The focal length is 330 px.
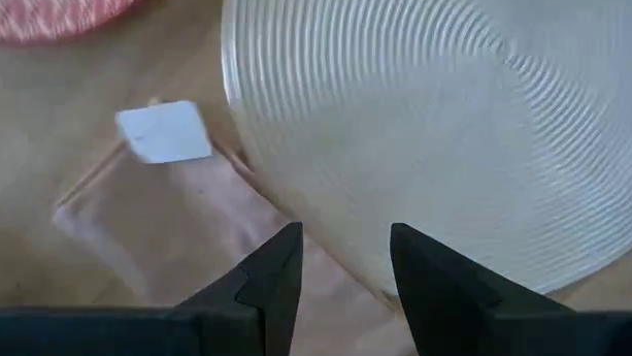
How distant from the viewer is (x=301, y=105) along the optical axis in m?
0.215

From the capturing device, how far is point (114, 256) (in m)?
0.223

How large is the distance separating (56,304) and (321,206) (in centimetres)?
19.4

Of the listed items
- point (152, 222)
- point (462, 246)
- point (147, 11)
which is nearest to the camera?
point (147, 11)

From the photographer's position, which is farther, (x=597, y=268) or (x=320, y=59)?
(x=597, y=268)

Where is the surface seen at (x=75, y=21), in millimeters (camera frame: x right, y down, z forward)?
(-130, -85, 178)

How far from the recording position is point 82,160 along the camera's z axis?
0.686 feet

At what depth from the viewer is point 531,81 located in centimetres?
22.6

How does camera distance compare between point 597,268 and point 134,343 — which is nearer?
point 134,343

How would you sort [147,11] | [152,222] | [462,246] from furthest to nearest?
[462,246] > [152,222] > [147,11]

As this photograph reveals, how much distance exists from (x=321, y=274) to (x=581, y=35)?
24.1 centimetres

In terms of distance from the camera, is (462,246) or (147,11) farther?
(462,246)

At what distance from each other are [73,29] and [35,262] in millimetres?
153

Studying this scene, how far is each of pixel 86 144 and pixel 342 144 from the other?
0.535 ft

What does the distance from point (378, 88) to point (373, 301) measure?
0.153 m

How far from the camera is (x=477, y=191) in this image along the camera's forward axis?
0.238 m

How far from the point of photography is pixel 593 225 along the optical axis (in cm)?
25.4

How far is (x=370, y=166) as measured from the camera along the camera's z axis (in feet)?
0.745

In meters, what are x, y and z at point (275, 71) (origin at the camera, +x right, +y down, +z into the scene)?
(-0.025, -0.066, 0.209)

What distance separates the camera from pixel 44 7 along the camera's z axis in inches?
7.06

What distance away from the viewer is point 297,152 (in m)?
0.220

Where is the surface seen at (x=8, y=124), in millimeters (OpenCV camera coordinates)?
(-188, -33, 201)

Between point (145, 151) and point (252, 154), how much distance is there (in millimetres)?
67
